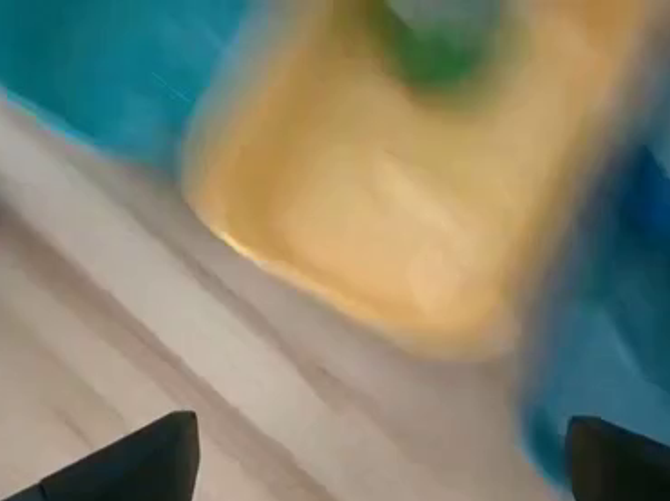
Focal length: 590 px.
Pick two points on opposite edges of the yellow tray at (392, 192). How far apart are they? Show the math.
Actual span ≈ 14.9 cm
Edge pixels: (261, 35), (581, 193)
Apparent span = sqrt((581 - 261)^2 + (193 - 35)^2) = 357 px
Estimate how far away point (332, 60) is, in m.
0.29
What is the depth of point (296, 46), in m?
0.26
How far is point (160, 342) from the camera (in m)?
0.32
